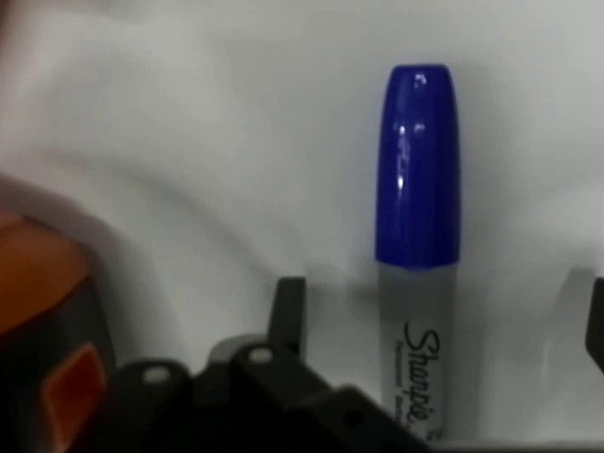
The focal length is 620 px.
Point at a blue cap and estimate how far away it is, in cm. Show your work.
Position in the image: (418, 196)
Edges: (418, 65), (418, 269)
Size in pixels = 269 - 65 = 204 px
Real size ≈ 4.7 cm
Depth = focal length × real size / size in pixels = 620 × 4.7 / 204 = 14.3 cm
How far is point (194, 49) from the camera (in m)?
0.154
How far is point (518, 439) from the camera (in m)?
0.180
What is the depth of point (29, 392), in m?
0.125
